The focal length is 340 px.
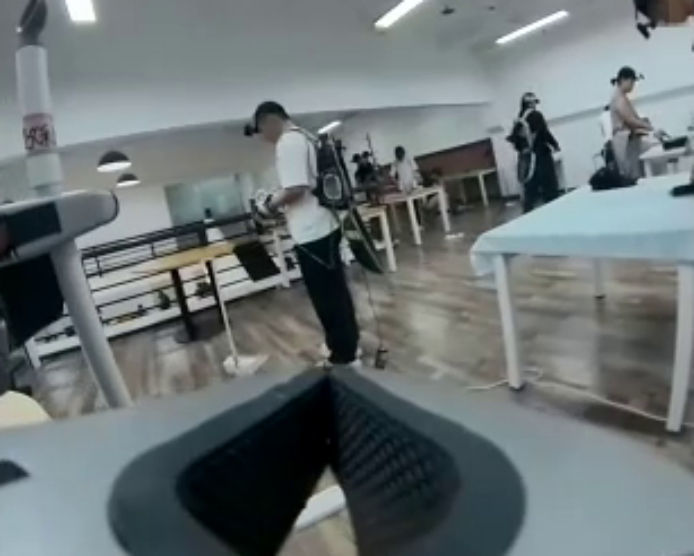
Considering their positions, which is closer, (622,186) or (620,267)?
(622,186)

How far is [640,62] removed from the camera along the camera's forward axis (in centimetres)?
354.4

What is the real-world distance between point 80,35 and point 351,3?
343.5cm

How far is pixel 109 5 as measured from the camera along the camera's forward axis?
2.45m

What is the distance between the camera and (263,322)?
10.337 feet

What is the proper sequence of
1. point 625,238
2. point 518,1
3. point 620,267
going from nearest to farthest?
point 625,238, point 620,267, point 518,1

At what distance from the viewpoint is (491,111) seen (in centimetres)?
572.7

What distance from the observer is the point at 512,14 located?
423.2 centimetres

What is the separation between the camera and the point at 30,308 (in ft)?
0.59

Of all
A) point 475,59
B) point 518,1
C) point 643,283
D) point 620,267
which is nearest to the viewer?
point 643,283

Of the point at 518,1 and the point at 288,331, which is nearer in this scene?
the point at 288,331

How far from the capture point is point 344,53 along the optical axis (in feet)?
13.38

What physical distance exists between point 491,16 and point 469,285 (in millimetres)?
4631

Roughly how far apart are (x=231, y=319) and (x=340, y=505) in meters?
2.52

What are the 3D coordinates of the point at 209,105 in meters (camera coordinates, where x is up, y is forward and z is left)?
(1.916, 3.353, 1.587)

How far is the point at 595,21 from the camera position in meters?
3.70

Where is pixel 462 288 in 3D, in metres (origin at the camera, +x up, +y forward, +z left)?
(-0.108, 2.919, -0.991)

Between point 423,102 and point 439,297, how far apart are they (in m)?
3.60

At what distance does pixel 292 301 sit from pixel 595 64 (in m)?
5.76

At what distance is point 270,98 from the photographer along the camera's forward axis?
3.69 metres

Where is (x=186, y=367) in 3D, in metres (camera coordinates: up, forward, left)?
(-0.706, 2.459, 1.185)

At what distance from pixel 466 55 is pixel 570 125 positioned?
2.26 meters

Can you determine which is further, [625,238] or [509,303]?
[509,303]
